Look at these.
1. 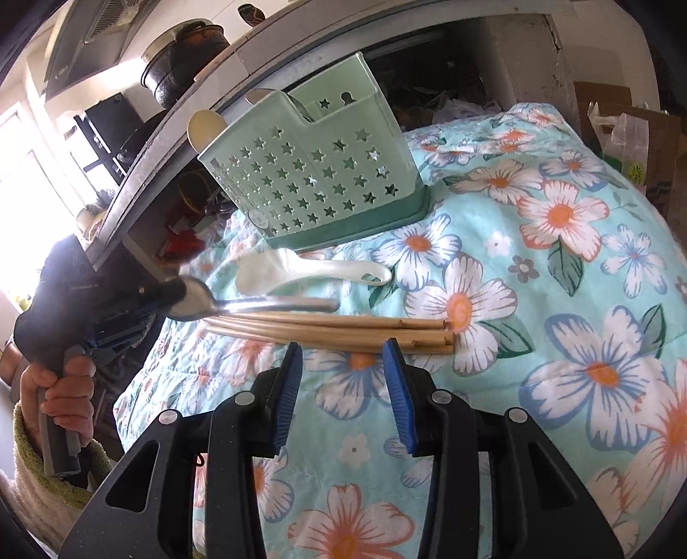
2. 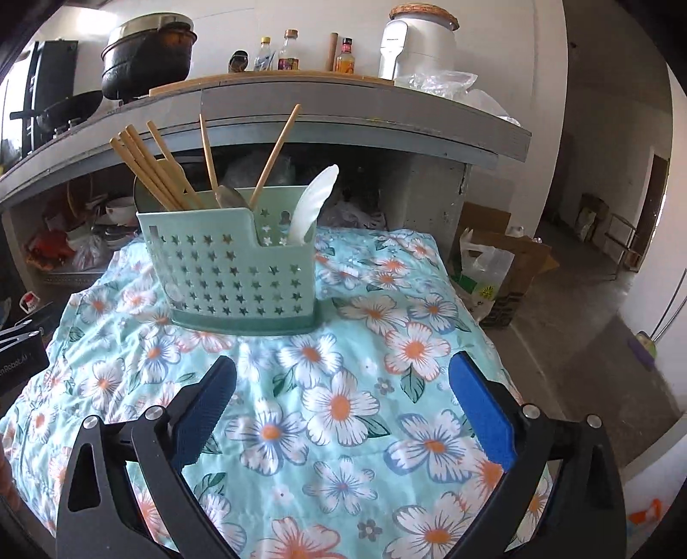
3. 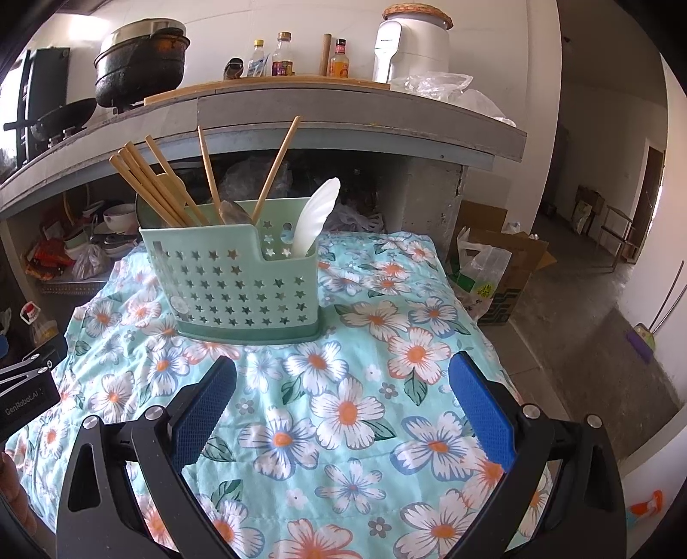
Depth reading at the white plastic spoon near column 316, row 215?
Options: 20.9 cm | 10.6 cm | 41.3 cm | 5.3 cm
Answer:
20.9 cm
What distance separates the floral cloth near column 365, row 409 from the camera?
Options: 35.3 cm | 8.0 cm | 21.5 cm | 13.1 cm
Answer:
21.5 cm
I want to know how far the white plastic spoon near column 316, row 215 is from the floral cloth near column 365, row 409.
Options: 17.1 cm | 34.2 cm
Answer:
17.1 cm
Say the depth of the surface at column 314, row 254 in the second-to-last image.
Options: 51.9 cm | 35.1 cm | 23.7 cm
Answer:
23.7 cm
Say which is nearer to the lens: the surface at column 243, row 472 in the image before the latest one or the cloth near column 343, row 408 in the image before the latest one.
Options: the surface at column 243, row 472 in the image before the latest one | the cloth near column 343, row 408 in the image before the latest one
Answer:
the surface at column 243, row 472 in the image before the latest one
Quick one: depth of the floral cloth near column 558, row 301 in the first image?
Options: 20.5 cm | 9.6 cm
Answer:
9.6 cm
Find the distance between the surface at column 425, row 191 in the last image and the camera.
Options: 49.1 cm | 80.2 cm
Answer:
49.1 cm
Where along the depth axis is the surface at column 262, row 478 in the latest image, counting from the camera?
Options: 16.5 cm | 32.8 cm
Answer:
16.5 cm
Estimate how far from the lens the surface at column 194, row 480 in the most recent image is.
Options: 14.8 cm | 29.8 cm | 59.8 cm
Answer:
14.8 cm
